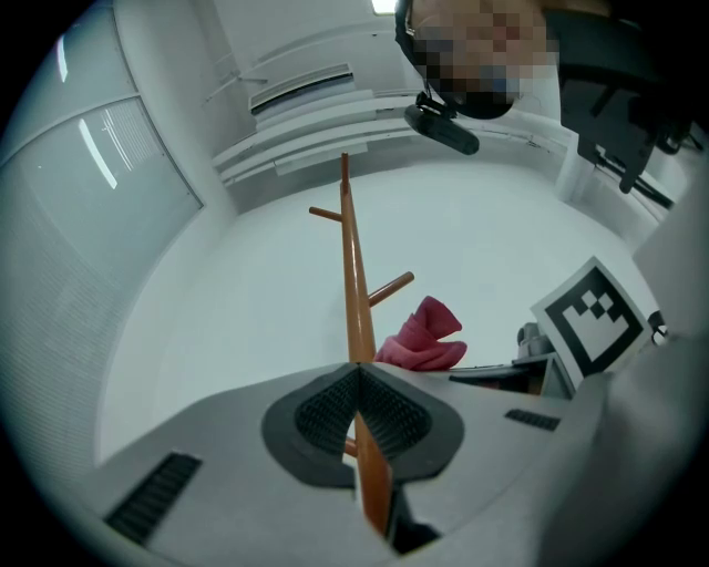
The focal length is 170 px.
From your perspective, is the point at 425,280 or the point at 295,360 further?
the point at 425,280

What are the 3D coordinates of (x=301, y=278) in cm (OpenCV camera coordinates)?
(-20.9, -2.3, 64.2)

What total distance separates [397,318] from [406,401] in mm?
423

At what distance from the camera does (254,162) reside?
1.004 metres

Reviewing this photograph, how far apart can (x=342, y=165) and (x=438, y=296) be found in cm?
45.3

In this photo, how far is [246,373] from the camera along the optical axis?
450mm

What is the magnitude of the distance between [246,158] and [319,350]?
1.507m

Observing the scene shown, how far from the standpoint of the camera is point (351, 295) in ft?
0.689

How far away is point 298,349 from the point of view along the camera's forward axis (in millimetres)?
475

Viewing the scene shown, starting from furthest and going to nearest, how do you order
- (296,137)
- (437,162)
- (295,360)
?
(437,162)
(296,137)
(295,360)

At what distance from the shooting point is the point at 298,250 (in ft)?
2.467

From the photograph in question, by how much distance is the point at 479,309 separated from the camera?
431 mm

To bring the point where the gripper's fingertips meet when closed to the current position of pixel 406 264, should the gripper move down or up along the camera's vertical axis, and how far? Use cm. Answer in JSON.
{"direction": "up", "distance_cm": 12.7}

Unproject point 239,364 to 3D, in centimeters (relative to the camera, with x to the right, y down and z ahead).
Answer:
(-39.1, 27.5, 47.2)

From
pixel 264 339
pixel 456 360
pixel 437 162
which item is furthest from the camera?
pixel 437 162

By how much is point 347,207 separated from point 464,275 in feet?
1.473

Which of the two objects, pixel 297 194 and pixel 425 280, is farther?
pixel 297 194

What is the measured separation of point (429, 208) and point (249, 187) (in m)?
1.668

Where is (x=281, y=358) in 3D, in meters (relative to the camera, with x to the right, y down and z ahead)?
(-0.224, 0.228, 0.466)

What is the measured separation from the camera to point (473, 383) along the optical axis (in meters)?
0.087

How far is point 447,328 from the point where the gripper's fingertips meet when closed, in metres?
0.089

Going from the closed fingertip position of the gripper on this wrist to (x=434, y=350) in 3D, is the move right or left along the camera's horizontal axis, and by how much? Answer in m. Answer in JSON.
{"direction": "right", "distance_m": 0.066}

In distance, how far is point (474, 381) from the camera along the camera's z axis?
8.8 centimetres

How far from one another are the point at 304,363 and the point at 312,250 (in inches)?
18.75

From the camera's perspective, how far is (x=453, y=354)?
0.435ft

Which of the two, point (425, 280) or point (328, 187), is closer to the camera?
point (425, 280)

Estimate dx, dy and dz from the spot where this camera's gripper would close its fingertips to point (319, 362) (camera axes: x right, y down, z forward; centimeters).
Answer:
(-10.7, 16.7, 33.0)
